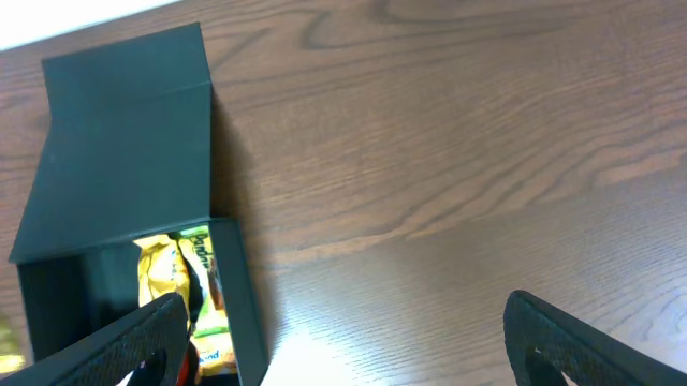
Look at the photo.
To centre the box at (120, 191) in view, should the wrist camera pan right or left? left
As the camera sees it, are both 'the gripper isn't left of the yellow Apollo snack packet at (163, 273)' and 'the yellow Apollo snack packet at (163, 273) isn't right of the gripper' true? yes
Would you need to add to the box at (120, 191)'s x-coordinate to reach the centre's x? yes
